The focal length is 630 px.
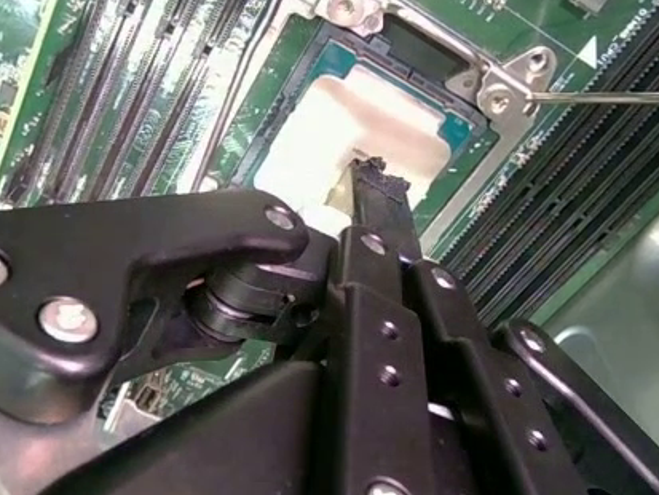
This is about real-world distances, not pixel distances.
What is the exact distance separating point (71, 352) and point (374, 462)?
3.5cm

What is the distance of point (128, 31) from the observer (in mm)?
153

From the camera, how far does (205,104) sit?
0.541 feet

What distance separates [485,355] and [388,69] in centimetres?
8.3

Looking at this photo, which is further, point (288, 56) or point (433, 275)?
point (288, 56)

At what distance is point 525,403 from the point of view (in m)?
0.095

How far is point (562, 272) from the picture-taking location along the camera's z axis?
199mm

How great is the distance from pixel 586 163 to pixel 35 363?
154 mm

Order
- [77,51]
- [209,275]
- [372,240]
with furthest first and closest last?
[77,51]
[372,240]
[209,275]

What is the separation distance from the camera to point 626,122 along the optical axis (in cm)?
16.9

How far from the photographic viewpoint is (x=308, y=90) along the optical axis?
15.7cm

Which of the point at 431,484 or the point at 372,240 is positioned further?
the point at 372,240

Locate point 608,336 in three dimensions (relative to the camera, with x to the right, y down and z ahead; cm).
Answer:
(8.4, 2.7, 19.2)

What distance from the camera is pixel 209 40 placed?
15.5cm

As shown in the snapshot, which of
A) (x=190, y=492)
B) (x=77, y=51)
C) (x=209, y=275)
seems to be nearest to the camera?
(x=190, y=492)

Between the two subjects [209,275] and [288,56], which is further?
[288,56]

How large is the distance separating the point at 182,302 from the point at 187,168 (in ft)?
0.234

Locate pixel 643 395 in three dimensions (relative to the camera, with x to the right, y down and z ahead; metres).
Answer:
(0.085, 0.040, 0.172)

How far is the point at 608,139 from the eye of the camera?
0.171 meters

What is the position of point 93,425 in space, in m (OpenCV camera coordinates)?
(-0.028, 0.021, 0.075)

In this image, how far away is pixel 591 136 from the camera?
174 millimetres

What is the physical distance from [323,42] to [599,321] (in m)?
0.120
